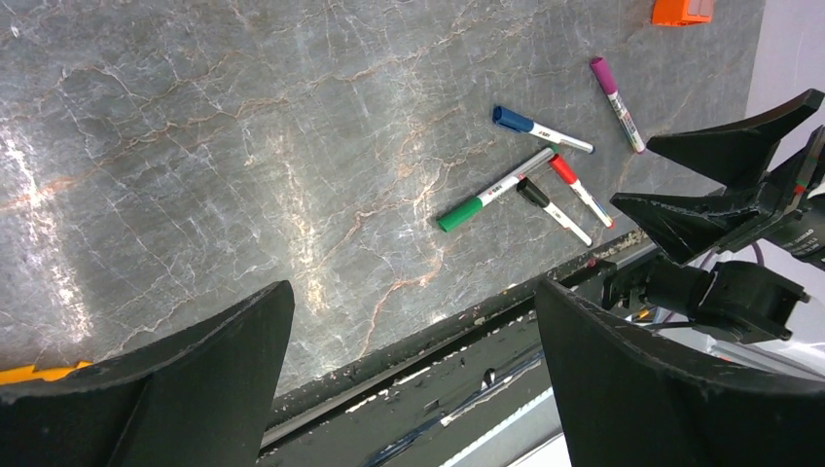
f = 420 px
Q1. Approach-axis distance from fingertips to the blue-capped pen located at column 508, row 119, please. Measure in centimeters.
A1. 20.7 cm forward.

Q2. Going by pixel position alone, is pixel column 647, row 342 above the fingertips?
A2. No.

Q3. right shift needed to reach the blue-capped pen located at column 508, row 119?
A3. Yes.

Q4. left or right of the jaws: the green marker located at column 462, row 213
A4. Easy: right.

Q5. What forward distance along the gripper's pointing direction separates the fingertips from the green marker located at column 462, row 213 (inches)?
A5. 5.8 in.

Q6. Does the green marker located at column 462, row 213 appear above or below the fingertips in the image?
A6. The green marker located at column 462, row 213 appears above the fingertips in the image.

